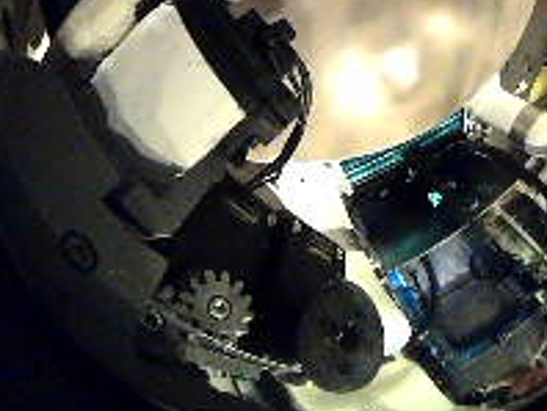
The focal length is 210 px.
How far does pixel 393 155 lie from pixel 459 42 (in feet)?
0.91

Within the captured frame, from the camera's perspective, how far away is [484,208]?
12.25 inches

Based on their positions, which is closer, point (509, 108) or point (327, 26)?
point (327, 26)

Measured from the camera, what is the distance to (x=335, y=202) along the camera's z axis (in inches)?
15.27

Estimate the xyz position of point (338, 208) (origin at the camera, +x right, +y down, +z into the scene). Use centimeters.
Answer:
(11.0, 0.9, 38.2)

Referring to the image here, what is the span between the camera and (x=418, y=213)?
42.5 cm

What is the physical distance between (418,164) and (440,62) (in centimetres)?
27.2

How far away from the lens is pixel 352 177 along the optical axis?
17.48 inches

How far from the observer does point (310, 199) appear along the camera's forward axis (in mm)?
389

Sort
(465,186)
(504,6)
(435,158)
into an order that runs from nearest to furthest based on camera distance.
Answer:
(504,6) < (465,186) < (435,158)

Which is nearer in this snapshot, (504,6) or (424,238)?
(504,6)

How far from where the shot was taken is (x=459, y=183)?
1.268 feet

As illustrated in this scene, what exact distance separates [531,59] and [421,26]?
2467 millimetres

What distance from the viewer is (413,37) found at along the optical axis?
0.502 ft

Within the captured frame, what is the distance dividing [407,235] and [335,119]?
0.31 metres

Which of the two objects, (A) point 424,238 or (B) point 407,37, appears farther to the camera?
(A) point 424,238

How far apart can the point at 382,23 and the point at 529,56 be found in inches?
95.42

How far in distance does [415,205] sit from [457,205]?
0.312 feet

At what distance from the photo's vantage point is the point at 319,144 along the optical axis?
0.932 ft

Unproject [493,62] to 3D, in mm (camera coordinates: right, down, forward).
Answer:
(377, -189, 171)

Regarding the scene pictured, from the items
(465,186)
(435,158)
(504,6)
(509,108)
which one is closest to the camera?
(504,6)

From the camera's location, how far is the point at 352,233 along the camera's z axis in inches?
14.09

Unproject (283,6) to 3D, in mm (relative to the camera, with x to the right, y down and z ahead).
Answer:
(-4, -178, 138)
